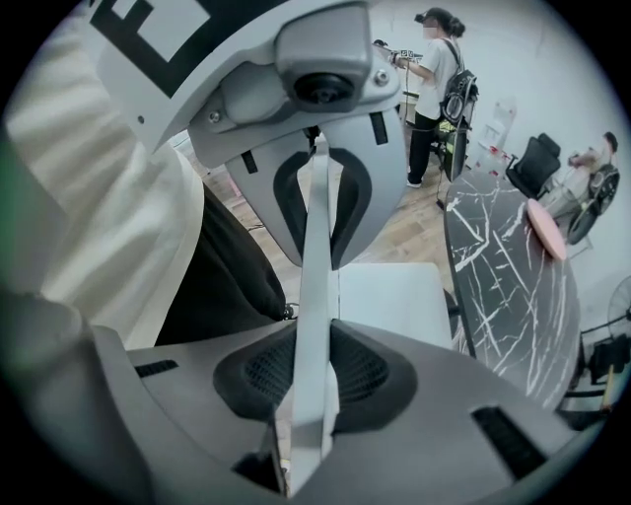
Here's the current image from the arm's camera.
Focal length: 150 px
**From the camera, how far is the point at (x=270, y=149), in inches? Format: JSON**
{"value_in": 3.0}

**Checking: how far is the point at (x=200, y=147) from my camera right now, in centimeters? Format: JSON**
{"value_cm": 6.9}

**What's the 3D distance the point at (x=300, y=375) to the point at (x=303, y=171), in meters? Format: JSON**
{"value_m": 1.775}

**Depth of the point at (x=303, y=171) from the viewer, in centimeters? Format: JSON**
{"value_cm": 154.9}

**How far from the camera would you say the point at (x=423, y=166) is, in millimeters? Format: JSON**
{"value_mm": 1181}

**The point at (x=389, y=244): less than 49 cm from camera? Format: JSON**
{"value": false}

